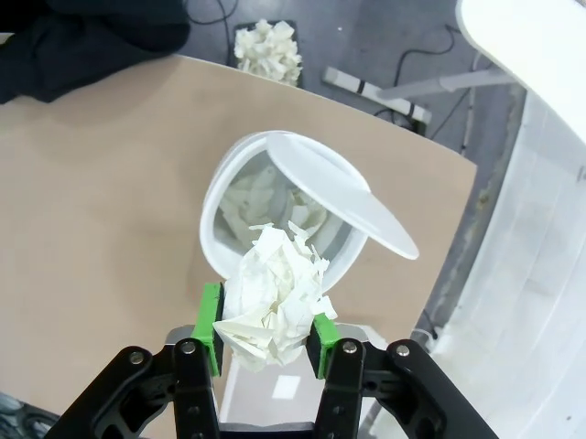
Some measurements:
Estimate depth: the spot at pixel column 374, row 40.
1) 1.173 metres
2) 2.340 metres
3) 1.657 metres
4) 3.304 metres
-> 1)
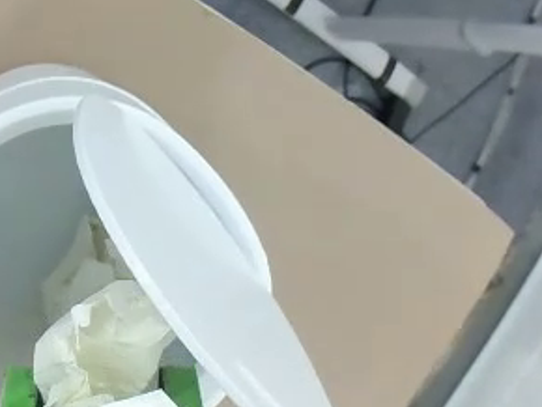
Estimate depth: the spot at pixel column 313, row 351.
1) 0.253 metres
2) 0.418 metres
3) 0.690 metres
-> 2)
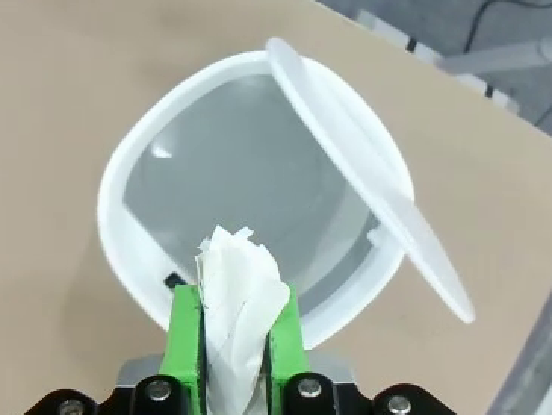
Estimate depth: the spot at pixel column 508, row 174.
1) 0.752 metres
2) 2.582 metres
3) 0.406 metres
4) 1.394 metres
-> 3)
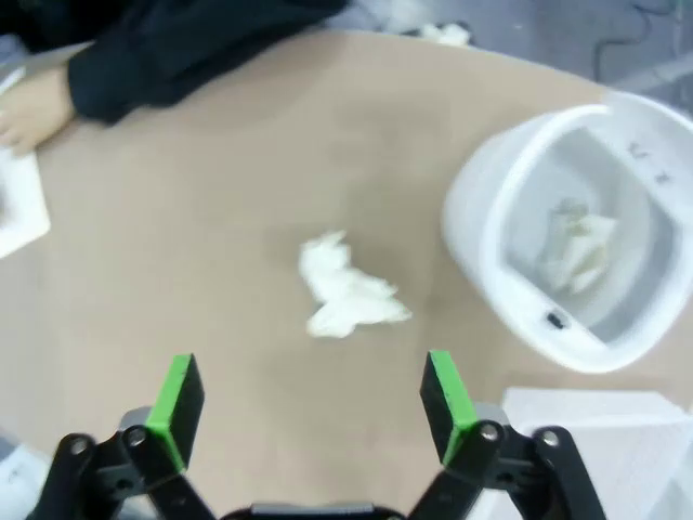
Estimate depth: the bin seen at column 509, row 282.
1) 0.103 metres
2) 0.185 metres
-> 2)
